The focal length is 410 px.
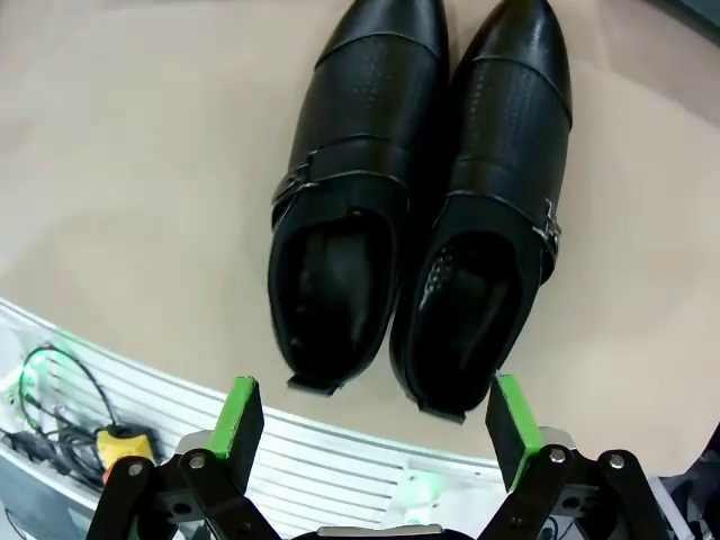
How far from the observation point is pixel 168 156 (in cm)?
28.6

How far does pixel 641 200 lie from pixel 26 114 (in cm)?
56.4

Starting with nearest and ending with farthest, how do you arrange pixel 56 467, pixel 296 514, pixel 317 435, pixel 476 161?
pixel 476 161 → pixel 317 435 → pixel 296 514 → pixel 56 467

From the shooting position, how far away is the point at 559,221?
0.266m

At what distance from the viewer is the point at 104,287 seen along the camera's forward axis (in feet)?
1.055

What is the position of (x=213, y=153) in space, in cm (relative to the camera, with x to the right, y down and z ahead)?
(-11.0, -9.3, 28.2)

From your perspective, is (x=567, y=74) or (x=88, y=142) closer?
(x=567, y=74)

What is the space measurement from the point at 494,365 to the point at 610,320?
144 mm

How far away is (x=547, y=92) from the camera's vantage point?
20.3 centimetres

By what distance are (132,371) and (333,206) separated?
0.470m

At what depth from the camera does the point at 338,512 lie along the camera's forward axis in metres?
0.517

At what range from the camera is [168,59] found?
0.266 metres

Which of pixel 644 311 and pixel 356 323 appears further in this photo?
pixel 644 311

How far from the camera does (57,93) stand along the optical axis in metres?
0.281

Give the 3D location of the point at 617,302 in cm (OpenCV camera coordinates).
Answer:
(19.9, 1.9, 27.4)

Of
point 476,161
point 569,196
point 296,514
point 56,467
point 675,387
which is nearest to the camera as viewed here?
point 476,161

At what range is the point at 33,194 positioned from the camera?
0.308 metres

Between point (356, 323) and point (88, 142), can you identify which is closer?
point (356, 323)

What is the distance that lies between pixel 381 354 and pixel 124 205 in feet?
0.806

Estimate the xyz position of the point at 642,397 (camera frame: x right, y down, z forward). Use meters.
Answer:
(0.250, 0.106, 0.291)

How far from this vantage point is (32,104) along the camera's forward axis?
28.6 centimetres

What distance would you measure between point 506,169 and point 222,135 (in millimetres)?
204

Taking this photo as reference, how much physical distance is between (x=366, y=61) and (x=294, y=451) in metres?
0.463
